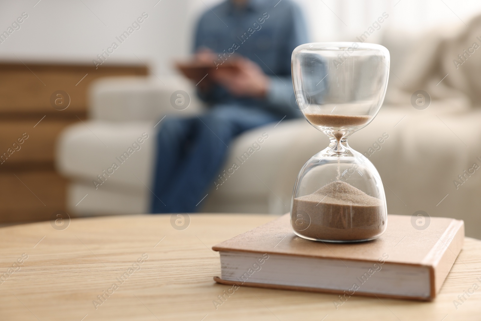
Operator: I need the length of the sand pile at column 340, row 213.
Robot: Around 0.077 m.
Operator: Estimate the actual length of the hourglass at column 338, row 166.
Robot: Around 0.167 m.
Operator: How much jaw opening does the hourglass top bulb at column 340, row 84 require?
Robot: Around 0.077 m.
Operator: Guess the length of the book at column 345, row 262.
Robot: Around 0.185 m.
